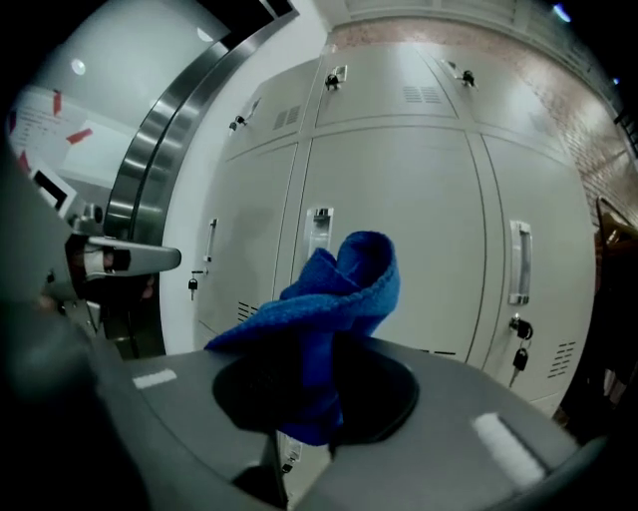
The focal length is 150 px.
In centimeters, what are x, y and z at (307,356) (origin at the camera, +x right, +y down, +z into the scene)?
(-0.8, 6.2, 8.2)

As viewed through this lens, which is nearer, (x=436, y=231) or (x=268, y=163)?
(x=436, y=231)

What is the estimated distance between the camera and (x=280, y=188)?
25.3 centimetres

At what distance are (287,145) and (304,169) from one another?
88 millimetres

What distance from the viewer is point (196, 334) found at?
331mm

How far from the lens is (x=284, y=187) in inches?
9.83

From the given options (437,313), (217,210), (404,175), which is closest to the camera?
(437,313)

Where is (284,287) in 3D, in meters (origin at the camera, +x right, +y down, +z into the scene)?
(-0.055, 0.051, 0.227)

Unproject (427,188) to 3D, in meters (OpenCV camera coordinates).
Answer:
(0.139, -0.087, 0.162)

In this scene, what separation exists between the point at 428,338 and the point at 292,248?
222mm

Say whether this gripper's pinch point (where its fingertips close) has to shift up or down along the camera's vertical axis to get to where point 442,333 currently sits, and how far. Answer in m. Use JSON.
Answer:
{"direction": "down", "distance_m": 0.042}

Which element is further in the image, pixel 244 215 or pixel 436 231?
pixel 244 215

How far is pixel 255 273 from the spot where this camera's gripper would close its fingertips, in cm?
18.2

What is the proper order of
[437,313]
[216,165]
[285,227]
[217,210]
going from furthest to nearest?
1. [216,165]
2. [217,210]
3. [285,227]
4. [437,313]

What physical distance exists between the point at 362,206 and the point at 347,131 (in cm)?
14.9

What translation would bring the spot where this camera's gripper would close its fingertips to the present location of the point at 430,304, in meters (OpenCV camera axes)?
(0.137, 0.006, 0.043)

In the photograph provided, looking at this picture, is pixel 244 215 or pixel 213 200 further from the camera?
pixel 213 200

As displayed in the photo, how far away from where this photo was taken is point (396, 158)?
181mm

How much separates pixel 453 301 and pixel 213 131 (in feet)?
2.360

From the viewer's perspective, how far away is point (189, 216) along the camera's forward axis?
1.152ft

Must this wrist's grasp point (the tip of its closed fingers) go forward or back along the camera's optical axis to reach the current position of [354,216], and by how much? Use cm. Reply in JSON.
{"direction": "forward", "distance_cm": 9.0}

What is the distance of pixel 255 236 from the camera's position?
0.862 feet

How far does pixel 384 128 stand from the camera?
0.190 metres

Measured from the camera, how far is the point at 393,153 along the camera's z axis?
18.2 cm

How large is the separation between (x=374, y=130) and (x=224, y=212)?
351mm

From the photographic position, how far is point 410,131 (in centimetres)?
17.4

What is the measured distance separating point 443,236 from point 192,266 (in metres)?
0.562
